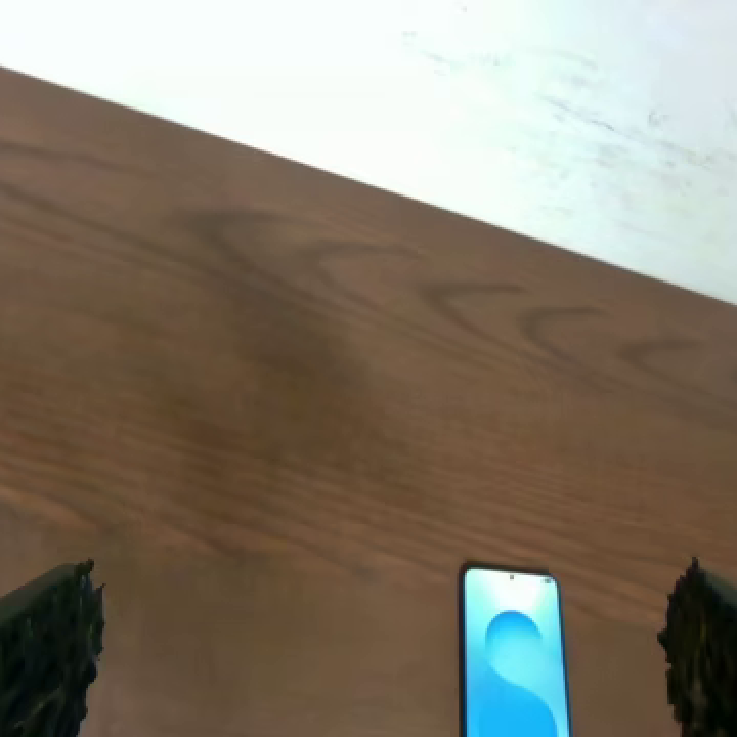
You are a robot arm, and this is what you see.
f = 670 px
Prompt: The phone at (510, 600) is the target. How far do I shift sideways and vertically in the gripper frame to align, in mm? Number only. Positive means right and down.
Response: [83, 272]

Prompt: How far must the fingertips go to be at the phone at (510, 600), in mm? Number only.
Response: 392

